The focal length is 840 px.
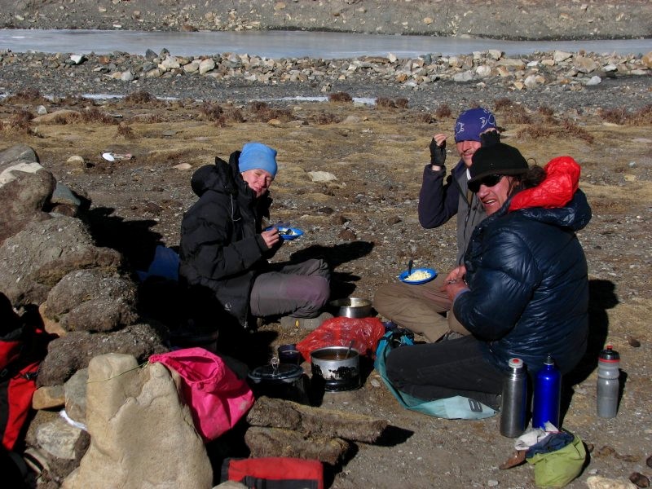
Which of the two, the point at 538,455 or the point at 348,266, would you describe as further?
the point at 348,266

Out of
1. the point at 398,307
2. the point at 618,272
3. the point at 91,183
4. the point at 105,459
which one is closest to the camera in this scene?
the point at 105,459

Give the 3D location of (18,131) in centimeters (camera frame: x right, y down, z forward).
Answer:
(-544, -200, 1478)

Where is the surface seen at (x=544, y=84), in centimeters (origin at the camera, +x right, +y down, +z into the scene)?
(661, -483, 2523)

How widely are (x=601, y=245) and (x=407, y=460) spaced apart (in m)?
4.93

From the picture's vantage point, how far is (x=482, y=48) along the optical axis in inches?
1757

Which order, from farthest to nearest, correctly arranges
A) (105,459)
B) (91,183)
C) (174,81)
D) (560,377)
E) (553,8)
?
(553,8), (174,81), (91,183), (560,377), (105,459)

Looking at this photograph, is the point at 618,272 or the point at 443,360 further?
the point at 618,272

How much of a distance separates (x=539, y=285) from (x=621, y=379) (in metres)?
1.44

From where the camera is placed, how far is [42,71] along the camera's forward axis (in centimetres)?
2967

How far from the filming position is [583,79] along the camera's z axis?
2641 centimetres

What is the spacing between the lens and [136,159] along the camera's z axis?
1298 cm

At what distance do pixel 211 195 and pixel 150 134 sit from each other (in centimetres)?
1007

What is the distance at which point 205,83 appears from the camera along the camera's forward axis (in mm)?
27469

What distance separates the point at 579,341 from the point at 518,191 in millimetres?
893

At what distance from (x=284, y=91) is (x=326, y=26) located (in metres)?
39.2

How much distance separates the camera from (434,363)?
468 cm

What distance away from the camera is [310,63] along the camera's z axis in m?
32.1

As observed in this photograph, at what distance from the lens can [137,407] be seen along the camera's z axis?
3.62 m

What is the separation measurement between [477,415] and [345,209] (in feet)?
18.5

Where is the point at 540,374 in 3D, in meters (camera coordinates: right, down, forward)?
(1.12, 0.68, 4.34)

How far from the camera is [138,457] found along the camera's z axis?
3.63 meters

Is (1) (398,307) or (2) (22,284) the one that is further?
(1) (398,307)
